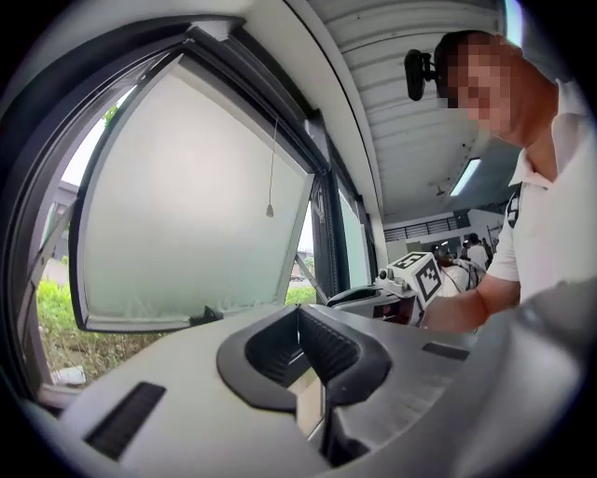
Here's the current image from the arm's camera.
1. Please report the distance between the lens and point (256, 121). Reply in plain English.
From the lens, point (256, 121) is about 45.2 cm away.
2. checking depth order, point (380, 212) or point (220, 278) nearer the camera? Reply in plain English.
For point (380, 212) versus point (220, 278), closer to the camera is point (220, 278).
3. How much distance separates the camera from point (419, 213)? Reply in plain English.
The depth of point (419, 213) is 346.1 cm.
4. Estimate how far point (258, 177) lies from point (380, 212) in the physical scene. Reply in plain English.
The distance from point (380, 212) to point (258, 177) is 336.7 cm.
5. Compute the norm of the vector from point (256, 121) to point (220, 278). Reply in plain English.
The segment joining point (256, 121) and point (220, 278) has a length of 61.6 cm.
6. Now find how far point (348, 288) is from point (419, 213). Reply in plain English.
The actual distance between point (419, 213) and point (348, 288) is close to 459.7 cm.
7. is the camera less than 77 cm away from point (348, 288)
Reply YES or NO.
YES
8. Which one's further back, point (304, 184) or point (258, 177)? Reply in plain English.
Looking at point (304, 184) and point (258, 177), the one further back is point (304, 184).
